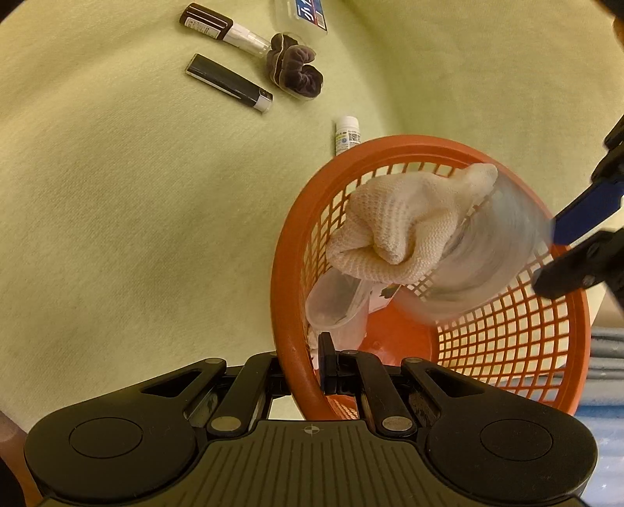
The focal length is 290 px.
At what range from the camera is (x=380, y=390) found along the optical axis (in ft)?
0.24

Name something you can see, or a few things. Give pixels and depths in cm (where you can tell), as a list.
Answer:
- open clear pouch (335,304)
- clear cap (250,41)
- pale green cloth cover (116,233): 15.3 cm
- dark scrunchie (295,68)
- small white labelled bottle (346,134)
- red-orange openwork basket (507,351): 18.4 cm

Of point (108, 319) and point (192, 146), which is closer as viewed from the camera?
point (108, 319)

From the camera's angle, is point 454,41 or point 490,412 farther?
point 454,41

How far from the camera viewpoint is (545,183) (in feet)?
1.20

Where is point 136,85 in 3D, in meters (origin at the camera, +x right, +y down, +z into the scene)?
(-0.126, -0.129, 0.146)

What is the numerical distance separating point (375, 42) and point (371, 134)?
0.16 m

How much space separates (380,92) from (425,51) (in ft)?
0.35

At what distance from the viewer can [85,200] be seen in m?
0.13

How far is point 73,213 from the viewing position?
0.424 feet

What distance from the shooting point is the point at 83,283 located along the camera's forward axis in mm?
137

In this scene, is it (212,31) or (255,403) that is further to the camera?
(212,31)

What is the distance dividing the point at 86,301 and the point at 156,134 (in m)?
0.12

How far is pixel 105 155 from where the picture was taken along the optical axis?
14.0 cm

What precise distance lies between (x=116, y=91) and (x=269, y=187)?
0.518 feet

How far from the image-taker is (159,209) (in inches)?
6.92

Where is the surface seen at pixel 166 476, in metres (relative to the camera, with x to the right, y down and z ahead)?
(-0.027, 0.037, 0.037)

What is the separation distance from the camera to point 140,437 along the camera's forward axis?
4.6 cm
